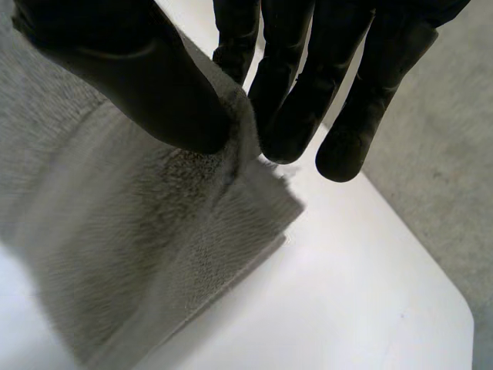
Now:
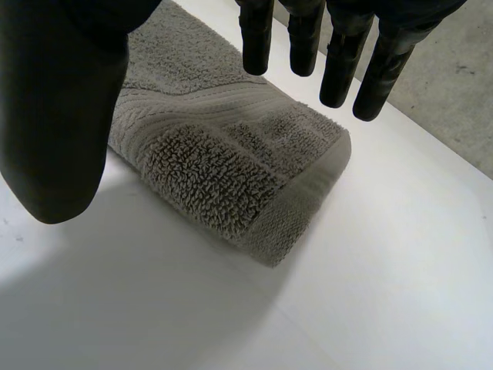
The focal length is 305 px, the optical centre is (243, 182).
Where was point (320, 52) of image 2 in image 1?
[324, 126]
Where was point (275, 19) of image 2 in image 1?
hidden
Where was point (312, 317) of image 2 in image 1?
out of view
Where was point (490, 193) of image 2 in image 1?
[433, 292]
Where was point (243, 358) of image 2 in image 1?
out of view
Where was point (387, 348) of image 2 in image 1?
out of view
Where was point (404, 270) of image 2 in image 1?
[288, 353]
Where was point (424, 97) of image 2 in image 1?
[404, 189]
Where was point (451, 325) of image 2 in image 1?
out of view
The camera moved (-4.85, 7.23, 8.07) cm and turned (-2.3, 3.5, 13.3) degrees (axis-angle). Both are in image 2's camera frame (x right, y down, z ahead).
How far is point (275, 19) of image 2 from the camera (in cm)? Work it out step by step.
Same point in image 1: hidden, so can't triangulate
Depth ~ 60.8 cm
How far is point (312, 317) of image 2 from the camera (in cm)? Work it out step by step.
Same point in image 1: out of view, so can't triangulate
Depth ~ 13.6 cm
